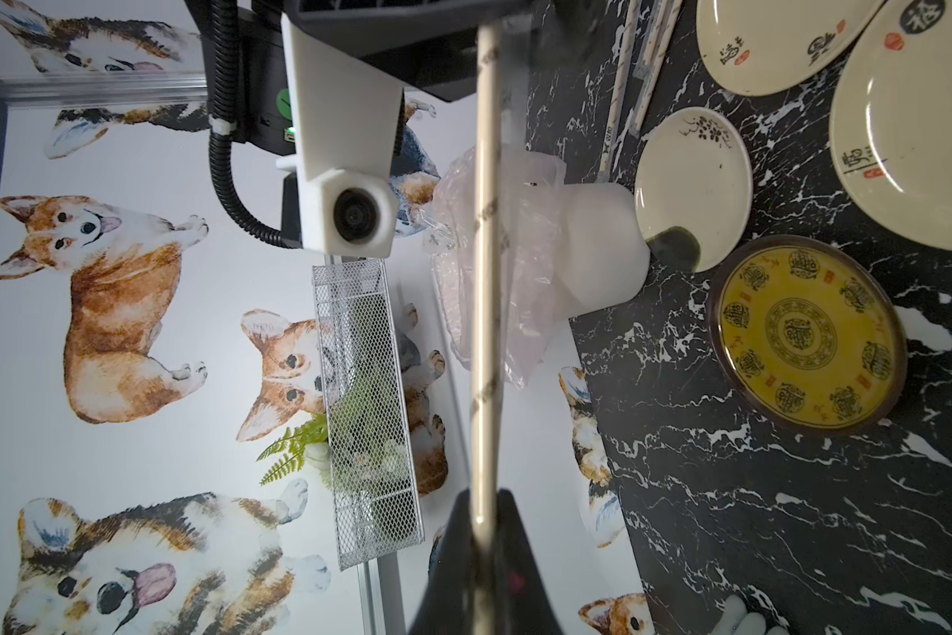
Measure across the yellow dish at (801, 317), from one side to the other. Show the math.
Physical size: about 14.1 cm
Edges: (740, 389), (874, 281)
Size in the image = sqrt((874 - 740)^2 + (389 - 281)^2) = 172 px
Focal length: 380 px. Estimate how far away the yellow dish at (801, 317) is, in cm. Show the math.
Depth = focal length * physical size / size in the image = 380 * 14.1 / 172 = 31.2 cm
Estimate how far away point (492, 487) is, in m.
0.08
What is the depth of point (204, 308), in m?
0.64
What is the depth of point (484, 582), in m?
0.07
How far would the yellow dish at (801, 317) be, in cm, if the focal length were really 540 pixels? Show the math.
Depth = focal length * physical size / size in the image = 540 * 14.1 / 172 = 44.3 cm
